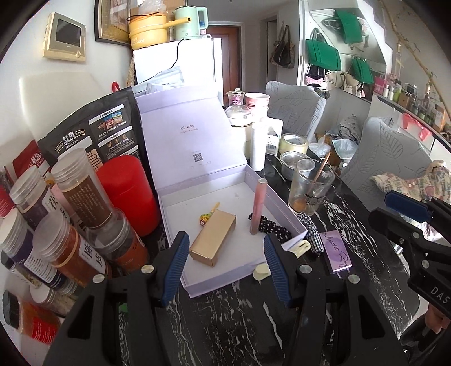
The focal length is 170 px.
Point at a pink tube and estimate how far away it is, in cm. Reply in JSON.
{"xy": [258, 205], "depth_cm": 27.5}
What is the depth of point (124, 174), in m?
0.253
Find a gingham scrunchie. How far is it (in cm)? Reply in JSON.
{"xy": [313, 231], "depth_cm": 29.8}
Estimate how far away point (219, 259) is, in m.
0.296
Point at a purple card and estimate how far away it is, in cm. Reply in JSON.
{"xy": [338, 250], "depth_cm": 27.2}
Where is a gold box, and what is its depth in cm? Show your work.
Position in the image: (213, 242)
Opposite edges: (201, 230), (223, 241)
Size in the image = sqrt((223 - 201)^2 + (241 - 230)^2) = 25 px
True size ≈ 4.3 cm
Depth = focal length * true size / size in the image = 170 * 4.3 / 25 = 29.2 cm
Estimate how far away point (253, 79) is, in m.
2.902
